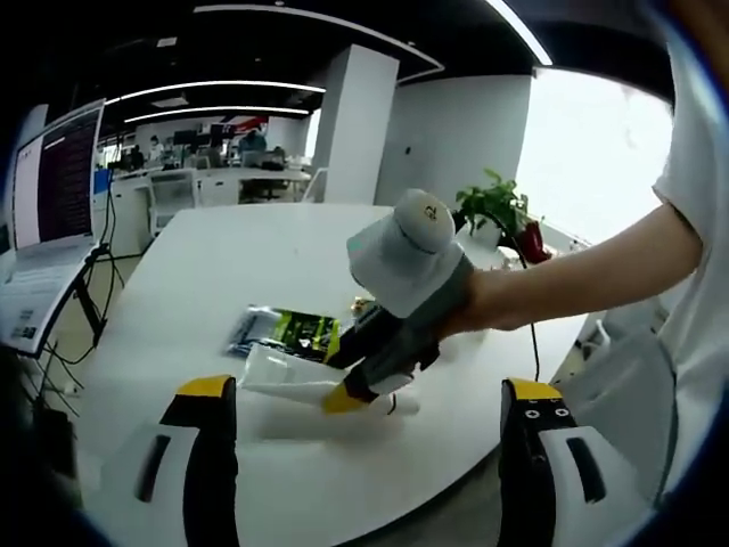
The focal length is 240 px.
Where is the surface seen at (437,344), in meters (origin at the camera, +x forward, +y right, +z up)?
(0.165, 0.050, -0.052)

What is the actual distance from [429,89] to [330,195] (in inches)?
89.52

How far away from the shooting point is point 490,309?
0.157 metres

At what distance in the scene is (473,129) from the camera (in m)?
2.407

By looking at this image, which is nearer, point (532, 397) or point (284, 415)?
point (532, 397)

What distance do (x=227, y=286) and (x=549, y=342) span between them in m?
0.696

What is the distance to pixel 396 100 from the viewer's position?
10.976 feet

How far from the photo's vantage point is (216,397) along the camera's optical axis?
75 millimetres

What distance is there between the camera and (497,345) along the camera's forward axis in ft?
1.284

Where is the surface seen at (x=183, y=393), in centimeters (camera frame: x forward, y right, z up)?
(6.7, -7.6, -4.9)

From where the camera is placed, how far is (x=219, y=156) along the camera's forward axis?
3260mm

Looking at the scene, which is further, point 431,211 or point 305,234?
point 305,234

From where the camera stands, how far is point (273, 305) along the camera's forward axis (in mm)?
396

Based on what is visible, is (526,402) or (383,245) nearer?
(526,402)

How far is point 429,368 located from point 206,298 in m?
0.402

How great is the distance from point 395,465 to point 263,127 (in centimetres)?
656.3

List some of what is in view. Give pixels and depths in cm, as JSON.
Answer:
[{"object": "green plant", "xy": [492, 205], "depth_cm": 94.3}, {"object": "white table", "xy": [171, 296], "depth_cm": 34.4}]

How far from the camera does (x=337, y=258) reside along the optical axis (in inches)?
24.30
